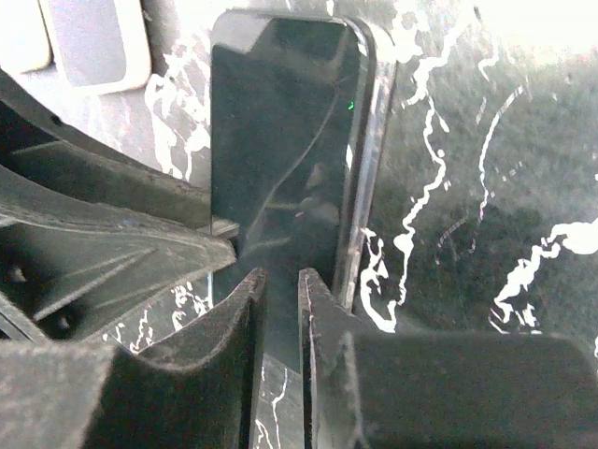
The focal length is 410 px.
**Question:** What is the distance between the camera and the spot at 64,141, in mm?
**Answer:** 160 mm

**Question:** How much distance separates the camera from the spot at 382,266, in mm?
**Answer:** 161 mm

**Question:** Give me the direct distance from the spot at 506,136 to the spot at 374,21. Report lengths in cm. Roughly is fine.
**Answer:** 6 cm

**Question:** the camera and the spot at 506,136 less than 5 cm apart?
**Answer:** no

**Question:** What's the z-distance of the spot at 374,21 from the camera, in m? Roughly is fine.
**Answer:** 0.13 m

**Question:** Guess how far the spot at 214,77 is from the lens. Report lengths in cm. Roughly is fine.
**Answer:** 17 cm

